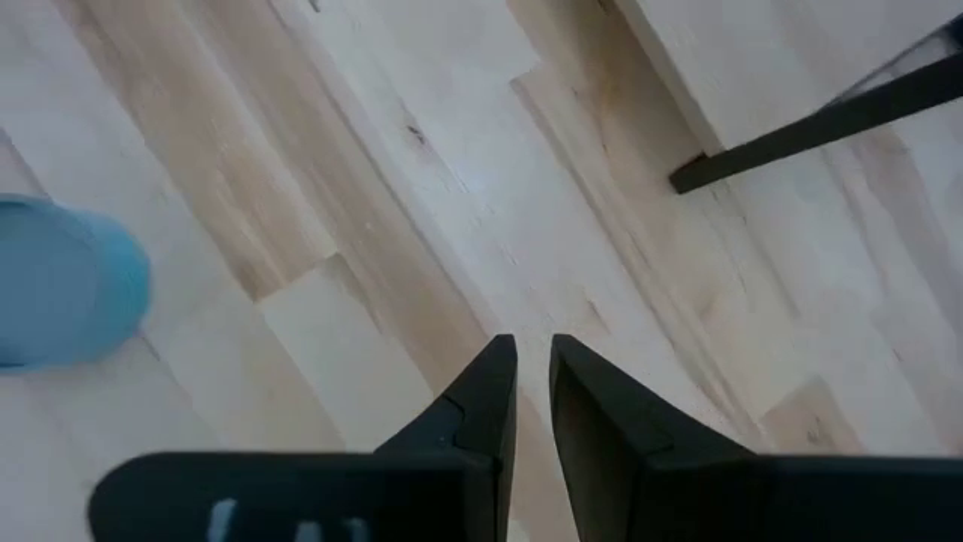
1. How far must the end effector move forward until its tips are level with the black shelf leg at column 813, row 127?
I'd say 7.0 cm.
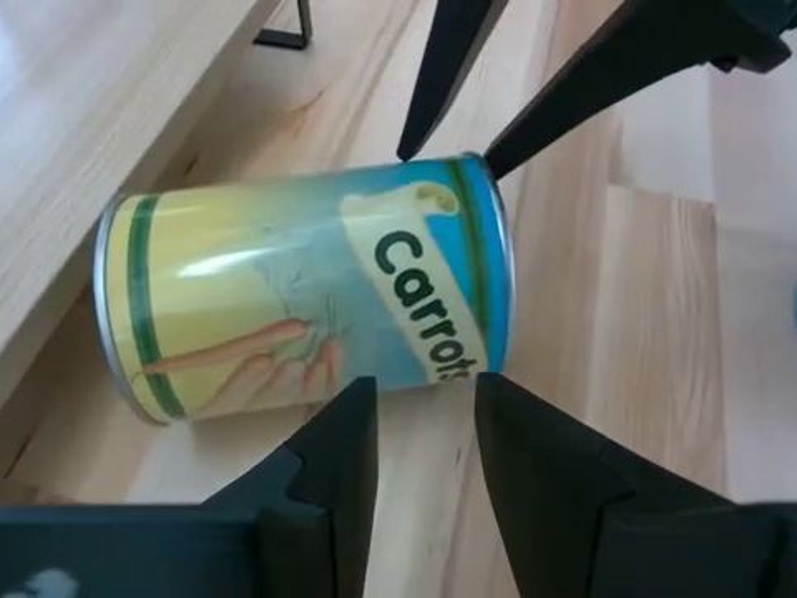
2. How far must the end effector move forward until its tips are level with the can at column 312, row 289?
I'd say 2.5 cm.
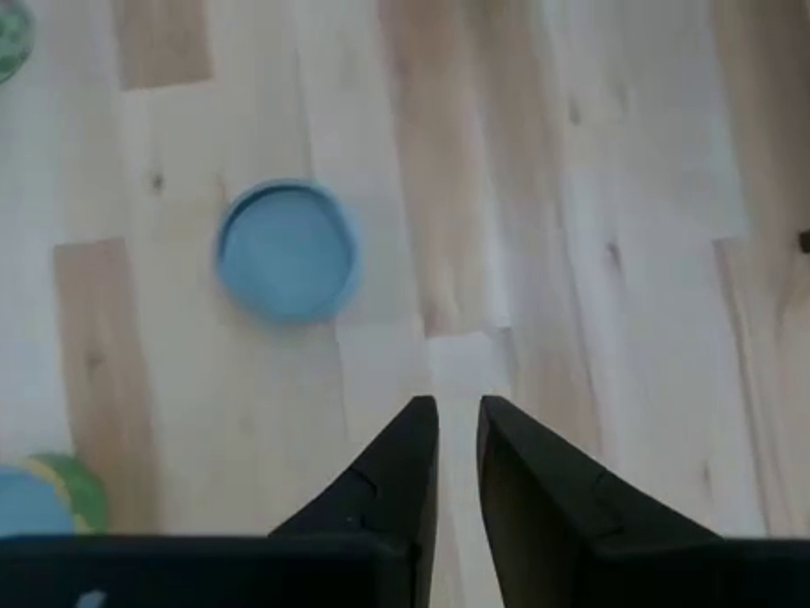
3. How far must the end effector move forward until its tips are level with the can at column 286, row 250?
I'd say 16.4 cm.
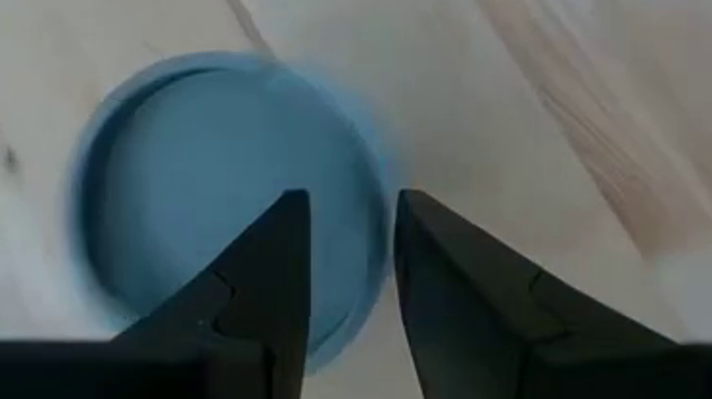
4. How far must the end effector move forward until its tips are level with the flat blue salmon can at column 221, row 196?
I'd say 2.0 cm.
